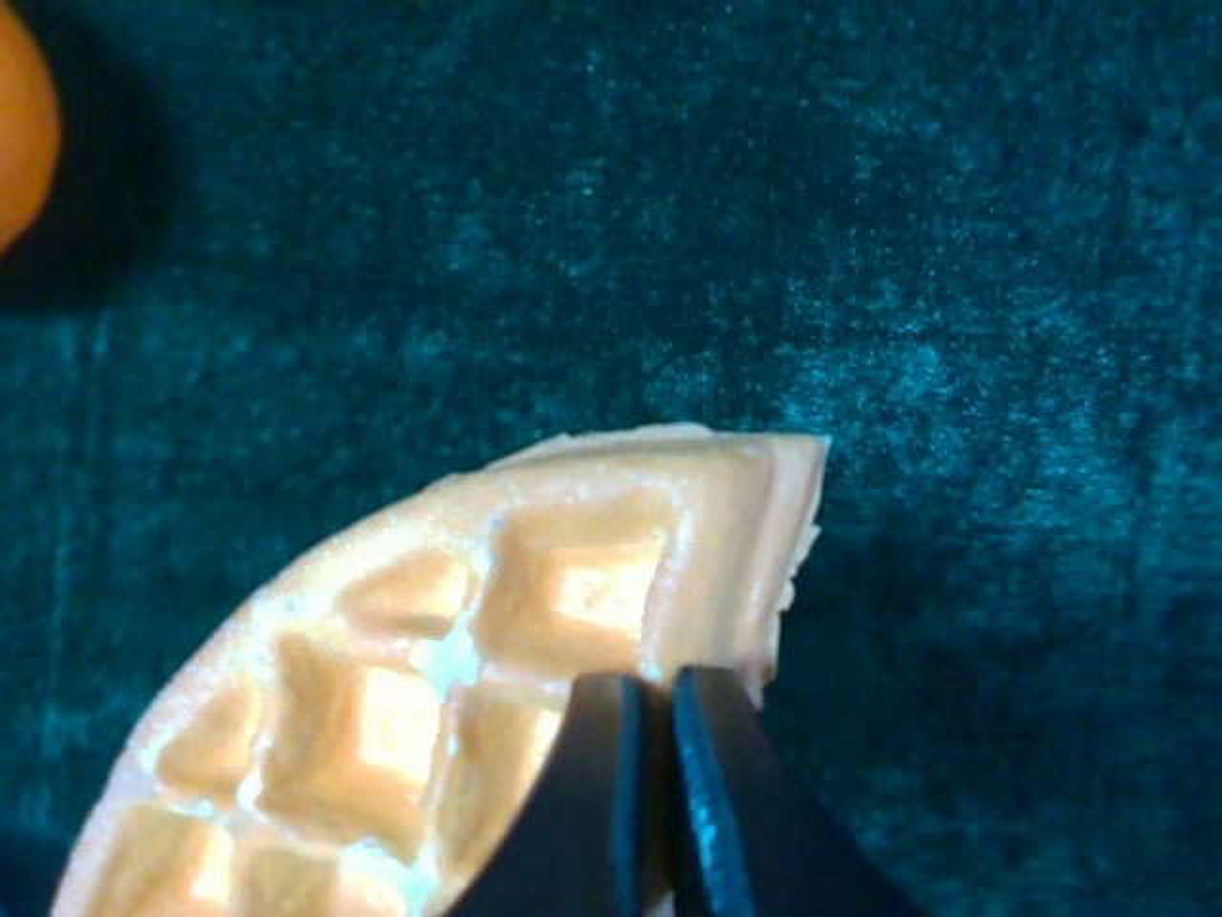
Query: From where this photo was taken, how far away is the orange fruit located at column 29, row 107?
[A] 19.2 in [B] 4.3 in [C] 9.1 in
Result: [C] 9.1 in
